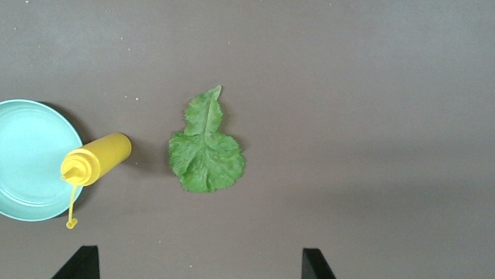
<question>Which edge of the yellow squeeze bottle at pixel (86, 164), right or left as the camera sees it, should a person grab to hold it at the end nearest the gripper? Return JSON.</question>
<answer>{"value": "right"}</answer>
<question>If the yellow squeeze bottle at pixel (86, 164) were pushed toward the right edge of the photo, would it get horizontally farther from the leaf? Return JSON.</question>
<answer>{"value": "no"}</answer>
